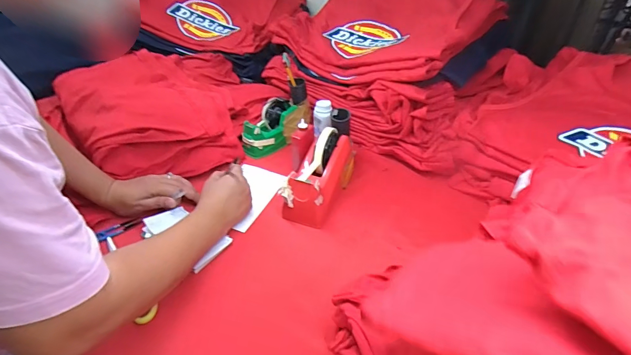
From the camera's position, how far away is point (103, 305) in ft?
1.241

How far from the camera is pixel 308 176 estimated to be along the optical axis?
623 millimetres

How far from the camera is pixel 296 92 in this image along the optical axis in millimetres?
837

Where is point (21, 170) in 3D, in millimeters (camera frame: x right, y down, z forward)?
(-235, -5, 297)

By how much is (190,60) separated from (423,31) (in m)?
0.642

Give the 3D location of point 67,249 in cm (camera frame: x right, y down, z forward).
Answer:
(-23.5, 6.8, 35.2)

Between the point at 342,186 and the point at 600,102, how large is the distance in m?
0.505

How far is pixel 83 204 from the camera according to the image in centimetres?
66.9

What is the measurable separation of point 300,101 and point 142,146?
35.5 centimetres

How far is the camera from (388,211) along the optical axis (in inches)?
26.56

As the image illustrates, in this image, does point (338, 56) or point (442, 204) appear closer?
point (442, 204)

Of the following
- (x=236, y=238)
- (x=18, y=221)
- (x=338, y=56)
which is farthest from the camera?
(x=338, y=56)

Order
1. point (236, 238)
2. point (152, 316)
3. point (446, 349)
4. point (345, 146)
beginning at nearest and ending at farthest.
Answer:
point (446, 349) < point (152, 316) < point (236, 238) < point (345, 146)

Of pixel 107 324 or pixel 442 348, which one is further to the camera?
pixel 107 324

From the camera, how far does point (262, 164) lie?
0.813m

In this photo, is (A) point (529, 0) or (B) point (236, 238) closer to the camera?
(B) point (236, 238)

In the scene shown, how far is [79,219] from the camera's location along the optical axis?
0.371 metres

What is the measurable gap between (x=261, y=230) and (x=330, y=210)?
131 millimetres

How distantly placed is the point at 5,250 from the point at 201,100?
0.545 m

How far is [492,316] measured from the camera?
0.209m

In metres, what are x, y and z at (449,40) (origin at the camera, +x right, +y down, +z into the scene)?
(0.253, -0.259, 0.701)

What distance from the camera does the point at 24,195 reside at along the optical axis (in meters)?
0.309

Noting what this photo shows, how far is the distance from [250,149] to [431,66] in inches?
16.06
